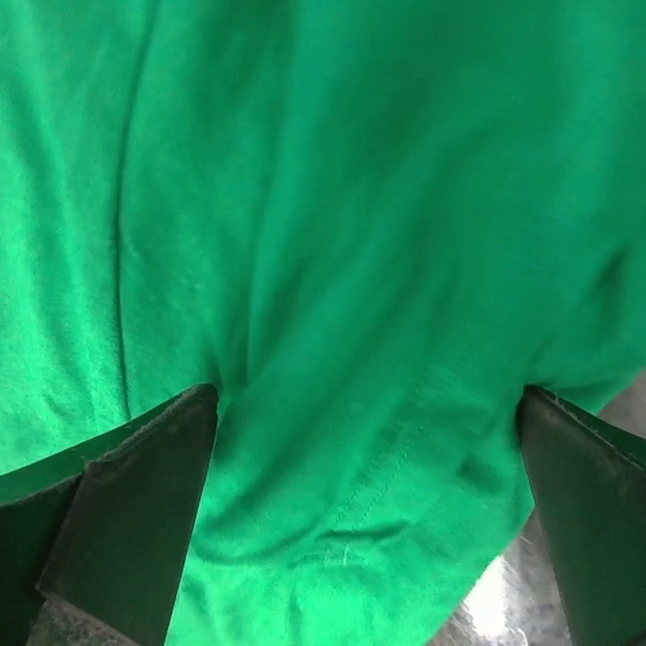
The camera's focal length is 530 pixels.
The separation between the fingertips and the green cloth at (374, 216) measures 5.1 centimeters.
